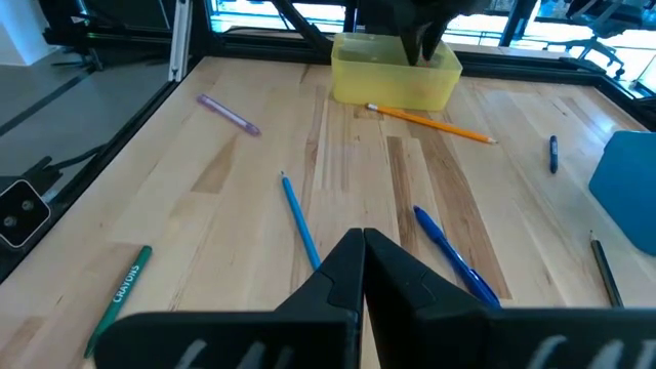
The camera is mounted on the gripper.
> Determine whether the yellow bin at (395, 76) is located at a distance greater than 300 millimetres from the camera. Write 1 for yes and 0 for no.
1
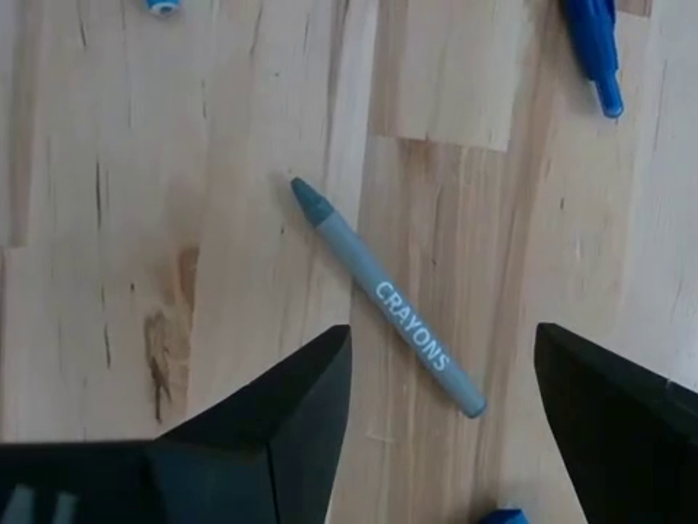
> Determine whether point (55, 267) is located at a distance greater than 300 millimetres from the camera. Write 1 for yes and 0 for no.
0
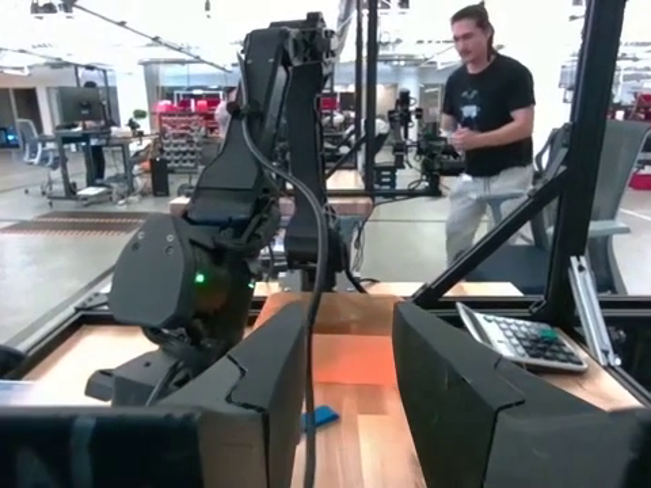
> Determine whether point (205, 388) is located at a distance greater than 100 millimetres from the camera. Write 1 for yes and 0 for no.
0
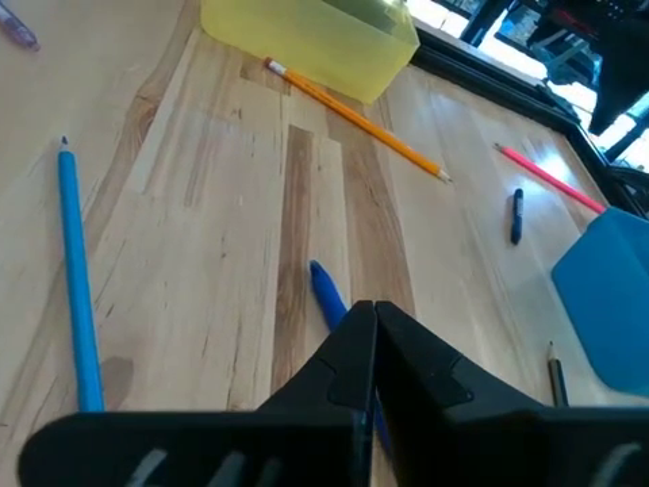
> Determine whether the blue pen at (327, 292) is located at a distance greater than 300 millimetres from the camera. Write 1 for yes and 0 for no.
0
